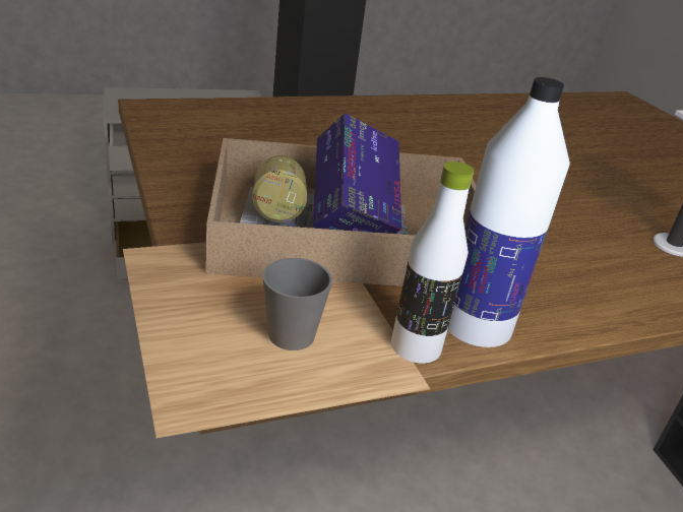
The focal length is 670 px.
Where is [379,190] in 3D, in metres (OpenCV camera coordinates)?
(0.050, -0.086, 0.889)

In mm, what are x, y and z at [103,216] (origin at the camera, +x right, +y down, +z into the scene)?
(-959, -158, 2695)

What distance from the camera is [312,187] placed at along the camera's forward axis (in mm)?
1088

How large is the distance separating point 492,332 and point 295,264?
9.70 inches

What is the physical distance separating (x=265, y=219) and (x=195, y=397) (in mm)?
345

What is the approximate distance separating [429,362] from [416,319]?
64mm

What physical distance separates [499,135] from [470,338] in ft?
0.807

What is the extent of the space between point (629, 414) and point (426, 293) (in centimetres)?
167.1

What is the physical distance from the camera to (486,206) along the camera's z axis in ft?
2.389

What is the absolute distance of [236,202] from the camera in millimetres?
1020

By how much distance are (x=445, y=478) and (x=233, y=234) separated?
1.231m

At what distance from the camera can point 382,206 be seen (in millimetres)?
879

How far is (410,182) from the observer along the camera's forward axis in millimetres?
1095

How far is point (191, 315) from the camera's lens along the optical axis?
789 mm

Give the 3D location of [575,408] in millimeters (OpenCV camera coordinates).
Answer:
(725, 474, 2102)

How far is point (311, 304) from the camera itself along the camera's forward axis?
2.351 feet

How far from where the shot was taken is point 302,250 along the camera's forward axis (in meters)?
0.852

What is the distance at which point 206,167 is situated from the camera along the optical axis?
3.668 feet
